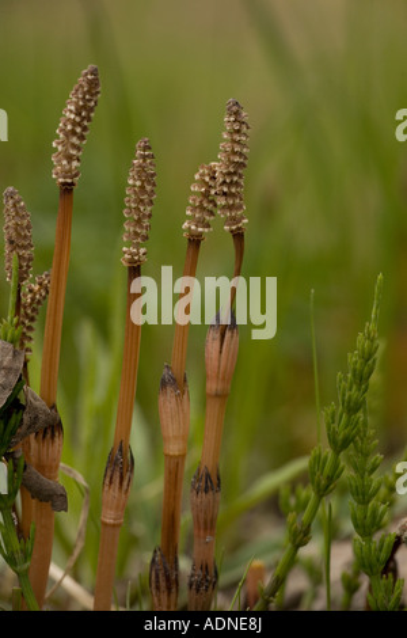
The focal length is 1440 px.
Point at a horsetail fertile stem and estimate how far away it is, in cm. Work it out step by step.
Pixel: (54, 306)
Edge pixels: (38, 599), (91, 65)
Span in pixels = √((91 − 38)² + (599 − 65)²) = 537 px
Physical span ≈ 12.0 cm
Distance from the camera = focal length × physical span ÷ span in pixels = 1440 × 12.0 ÷ 537 = 32.2 cm
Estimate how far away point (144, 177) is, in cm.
31.4
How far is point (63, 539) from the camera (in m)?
0.452
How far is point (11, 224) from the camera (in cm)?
32.2
